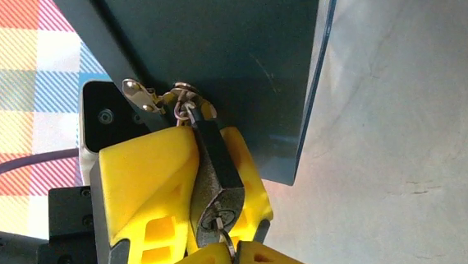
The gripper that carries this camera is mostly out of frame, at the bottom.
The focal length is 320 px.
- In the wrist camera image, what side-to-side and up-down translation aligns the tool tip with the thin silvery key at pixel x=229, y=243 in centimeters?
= left 0.2, up 0.7
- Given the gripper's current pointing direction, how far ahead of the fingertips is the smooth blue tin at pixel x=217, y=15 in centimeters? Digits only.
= 1.7
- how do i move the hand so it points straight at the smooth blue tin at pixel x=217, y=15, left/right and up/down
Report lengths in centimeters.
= left 0.5, up 6.5
